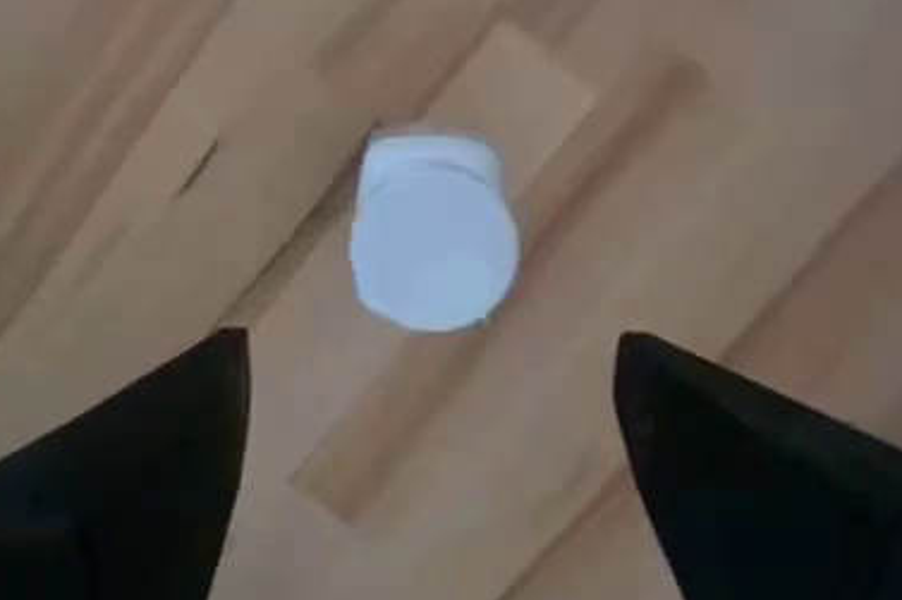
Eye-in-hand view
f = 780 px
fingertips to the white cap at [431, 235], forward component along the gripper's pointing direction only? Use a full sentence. Along the tool axis, the white cap at [431, 235] sits beyond the tool tip by 7.5 centimeters.
